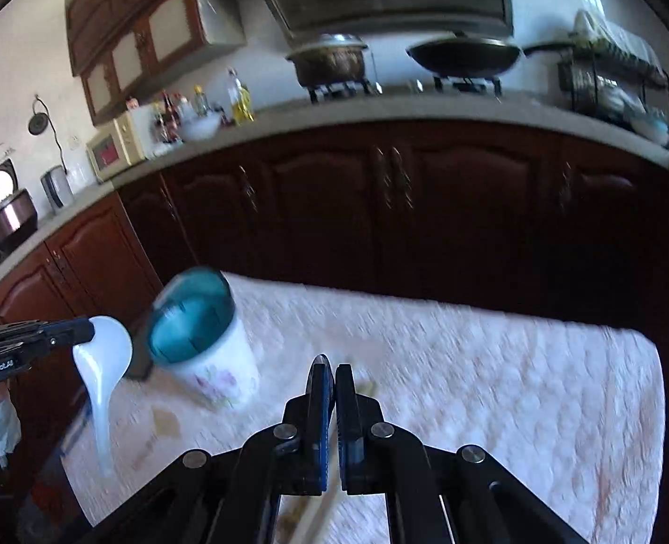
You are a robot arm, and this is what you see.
- the spot at pixel 212,320 camera distance: 333 millimetres.
- shallower of the spot at pixel 328,112 and the spot at pixel 288,282: The spot at pixel 328,112.
- farther of the spot at pixel 92,357 and the spot at pixel 433,212: The spot at pixel 433,212.
- the spot at pixel 107,370 observed depth: 165 millimetres.
- the spot at pixel 316,133 depth value: 647 millimetres.
